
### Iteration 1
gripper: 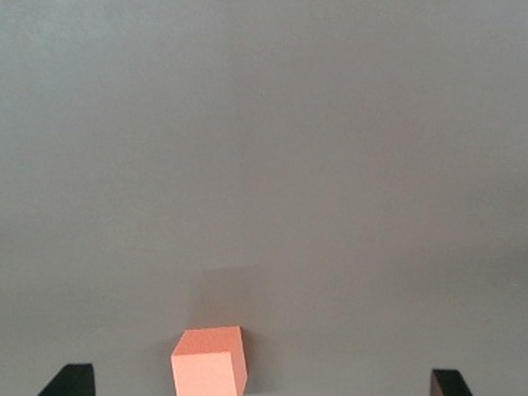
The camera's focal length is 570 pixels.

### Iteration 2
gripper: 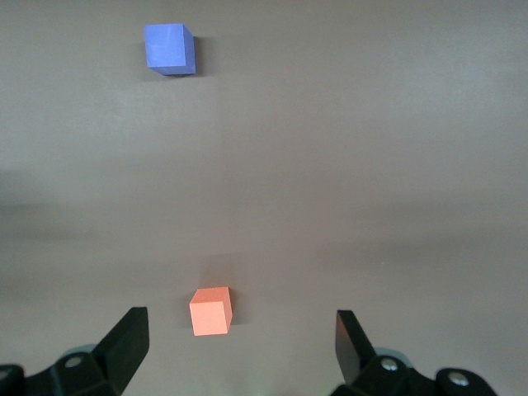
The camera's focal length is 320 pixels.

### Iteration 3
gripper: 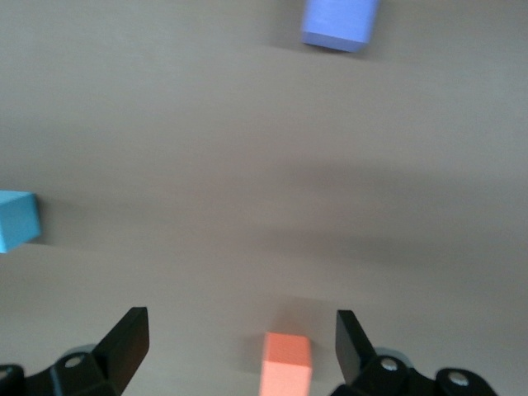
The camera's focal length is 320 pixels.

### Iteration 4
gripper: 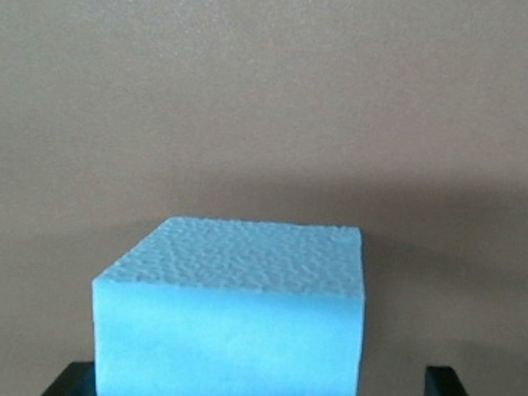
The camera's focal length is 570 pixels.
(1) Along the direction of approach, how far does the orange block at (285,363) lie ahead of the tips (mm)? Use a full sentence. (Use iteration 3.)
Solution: The orange block at (285,363) lies ahead of the gripper tips, along the gripper axis, by 235 millimetres.
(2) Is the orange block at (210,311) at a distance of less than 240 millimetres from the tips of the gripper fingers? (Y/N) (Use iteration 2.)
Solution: N
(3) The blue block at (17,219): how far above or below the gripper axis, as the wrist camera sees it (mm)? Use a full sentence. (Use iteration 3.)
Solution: To line the gripper up with the blue block at (17,219) in its own frame, it must move 5 millimetres up.
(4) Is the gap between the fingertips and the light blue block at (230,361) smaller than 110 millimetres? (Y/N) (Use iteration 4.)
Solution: Y
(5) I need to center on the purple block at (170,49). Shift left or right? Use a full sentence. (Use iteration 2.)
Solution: Horizontally, the purple block at (170,49) is offset from the gripper to the left.
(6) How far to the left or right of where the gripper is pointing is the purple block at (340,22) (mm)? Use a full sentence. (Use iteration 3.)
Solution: I need to move sideways to line up with the purple block at (340,22), and the move is 82 millimetres right.
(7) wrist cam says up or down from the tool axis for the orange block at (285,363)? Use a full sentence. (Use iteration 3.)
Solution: To line up on the orange block at (285,363), the camera view shows the gripper should go down.
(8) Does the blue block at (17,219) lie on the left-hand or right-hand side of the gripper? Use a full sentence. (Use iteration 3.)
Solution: To line up with the blue block at (17,219), the gripper must shift left.
